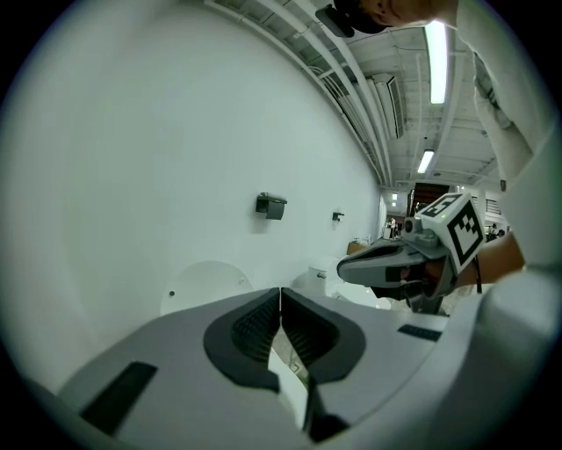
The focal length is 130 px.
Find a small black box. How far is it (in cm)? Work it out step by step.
Pixel: (271, 206)
Endpoints: (255, 202), (284, 211)
Size in pixels = sqrt((284 - 255)**2 + (211 - 202)**2) = 30 px
Real size ~ 18.3 cm
Distance = focal length * real size / size in pixels = 130 * 18.3 / 30 = 79.3 cm
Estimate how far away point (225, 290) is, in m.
0.43
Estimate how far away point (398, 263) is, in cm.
10.8
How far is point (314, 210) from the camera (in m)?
1.25
